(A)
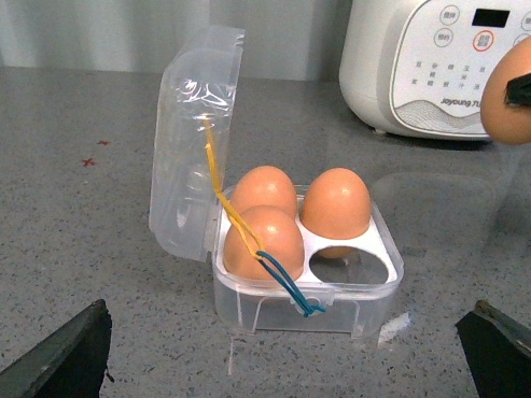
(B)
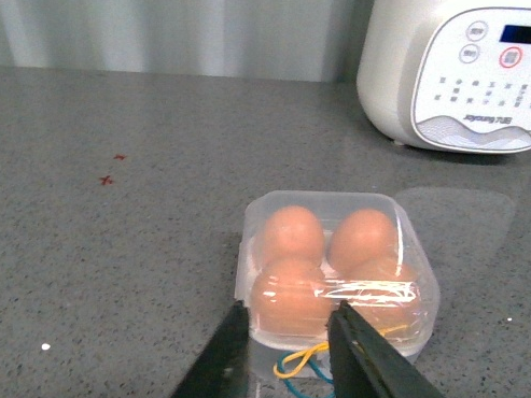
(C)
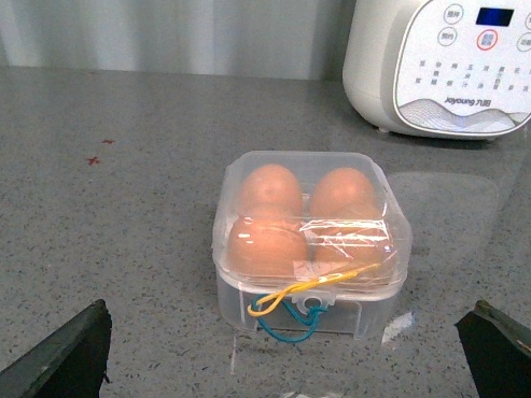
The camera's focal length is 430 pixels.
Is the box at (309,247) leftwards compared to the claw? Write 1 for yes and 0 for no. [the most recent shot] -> 0
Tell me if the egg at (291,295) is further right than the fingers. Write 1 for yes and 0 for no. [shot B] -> 1
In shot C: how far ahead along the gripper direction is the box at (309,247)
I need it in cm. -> 10.3
